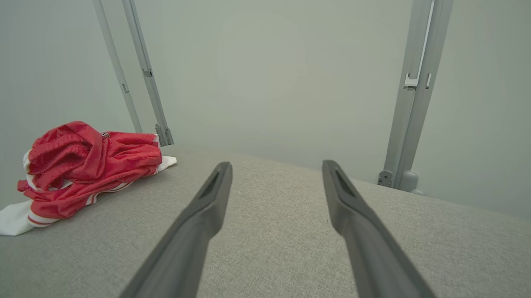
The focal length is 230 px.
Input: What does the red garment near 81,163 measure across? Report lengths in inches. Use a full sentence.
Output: The breadth of the red garment near 81,163 is about 4.7 in.
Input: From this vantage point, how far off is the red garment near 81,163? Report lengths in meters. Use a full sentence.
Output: The distance from the camera to the red garment near 81,163 is 0.352 m.
